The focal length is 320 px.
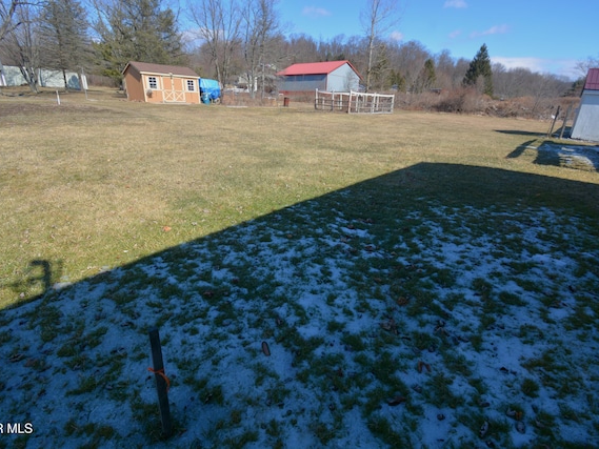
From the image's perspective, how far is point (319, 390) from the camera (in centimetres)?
253

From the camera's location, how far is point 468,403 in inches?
95.6

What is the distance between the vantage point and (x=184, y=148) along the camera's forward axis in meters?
11.3

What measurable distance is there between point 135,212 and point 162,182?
1.93m

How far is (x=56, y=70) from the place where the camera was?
42847 millimetres

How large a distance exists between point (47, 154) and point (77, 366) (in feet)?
31.0

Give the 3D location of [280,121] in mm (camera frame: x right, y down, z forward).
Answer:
(-1294, -7066, 21617)

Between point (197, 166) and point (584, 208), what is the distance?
9.33m

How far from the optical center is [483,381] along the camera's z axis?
2606mm

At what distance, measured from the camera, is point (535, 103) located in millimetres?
36461

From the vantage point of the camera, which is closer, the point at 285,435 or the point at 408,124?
the point at 285,435

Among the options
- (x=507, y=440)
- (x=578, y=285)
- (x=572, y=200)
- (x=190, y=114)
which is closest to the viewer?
(x=507, y=440)

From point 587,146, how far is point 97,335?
2175cm

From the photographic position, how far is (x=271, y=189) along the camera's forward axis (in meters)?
7.24

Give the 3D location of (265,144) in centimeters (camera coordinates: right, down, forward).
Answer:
(-136, -324, 1280)

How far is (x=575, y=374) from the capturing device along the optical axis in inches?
104

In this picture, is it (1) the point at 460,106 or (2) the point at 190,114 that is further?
(1) the point at 460,106

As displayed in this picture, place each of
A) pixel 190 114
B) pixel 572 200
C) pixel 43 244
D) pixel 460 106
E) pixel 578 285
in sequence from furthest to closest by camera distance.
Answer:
pixel 460 106 → pixel 190 114 → pixel 572 200 → pixel 43 244 → pixel 578 285

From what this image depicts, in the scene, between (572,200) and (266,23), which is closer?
(572,200)

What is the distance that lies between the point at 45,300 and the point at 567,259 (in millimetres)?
6749

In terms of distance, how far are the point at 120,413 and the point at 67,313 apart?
1531 millimetres

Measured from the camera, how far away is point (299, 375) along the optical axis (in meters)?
2.65

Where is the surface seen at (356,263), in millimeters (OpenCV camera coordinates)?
(780, 534, 4309)
